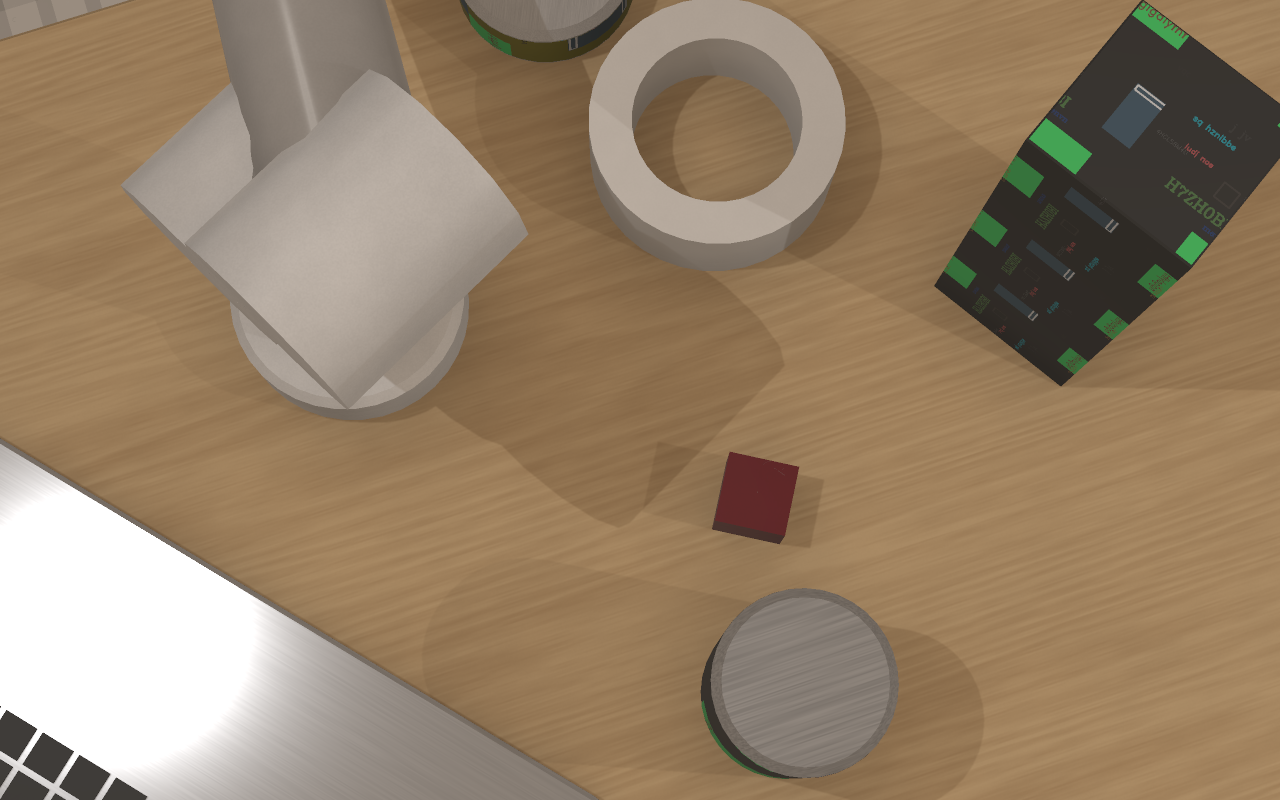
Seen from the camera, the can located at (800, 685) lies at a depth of 79.0 cm.
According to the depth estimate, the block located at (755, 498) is 88.3 cm from the camera.
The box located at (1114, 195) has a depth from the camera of 71.7 cm.
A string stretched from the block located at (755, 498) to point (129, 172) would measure 32.9 cm.
